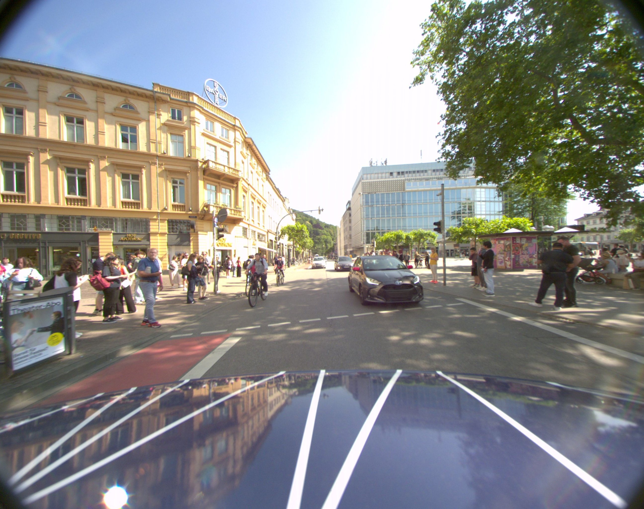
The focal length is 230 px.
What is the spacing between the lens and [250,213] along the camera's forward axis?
28464mm

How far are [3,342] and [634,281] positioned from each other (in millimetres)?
15796

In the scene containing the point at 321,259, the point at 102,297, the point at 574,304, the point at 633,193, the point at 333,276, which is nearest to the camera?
the point at 102,297

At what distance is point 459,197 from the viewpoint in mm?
71221

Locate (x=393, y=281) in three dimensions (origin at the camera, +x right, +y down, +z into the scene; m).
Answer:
(2.12, 0.75, 6.83)

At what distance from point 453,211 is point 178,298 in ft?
261

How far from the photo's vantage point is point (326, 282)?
45.3 ft

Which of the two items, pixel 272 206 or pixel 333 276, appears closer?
pixel 333 276

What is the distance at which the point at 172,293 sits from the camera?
10.4 m

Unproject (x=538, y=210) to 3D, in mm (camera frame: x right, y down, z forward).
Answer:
(49499, -10778, 52150)

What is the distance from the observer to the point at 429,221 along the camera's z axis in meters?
71.7

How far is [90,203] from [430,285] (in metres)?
25.5

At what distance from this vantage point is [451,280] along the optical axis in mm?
12477

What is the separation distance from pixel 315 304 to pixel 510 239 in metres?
17.4

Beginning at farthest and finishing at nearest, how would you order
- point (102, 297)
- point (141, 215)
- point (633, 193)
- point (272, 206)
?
point (272, 206), point (141, 215), point (633, 193), point (102, 297)

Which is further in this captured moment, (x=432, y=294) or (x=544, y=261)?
(x=432, y=294)

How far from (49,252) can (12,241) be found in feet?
6.67

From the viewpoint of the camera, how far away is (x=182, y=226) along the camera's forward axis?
25645mm

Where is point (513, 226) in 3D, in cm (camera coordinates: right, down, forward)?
(1775, -286, 2107)

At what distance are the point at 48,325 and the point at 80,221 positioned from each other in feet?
75.8

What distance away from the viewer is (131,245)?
1911 centimetres

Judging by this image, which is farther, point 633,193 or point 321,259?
point 321,259

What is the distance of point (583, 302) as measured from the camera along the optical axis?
6755mm
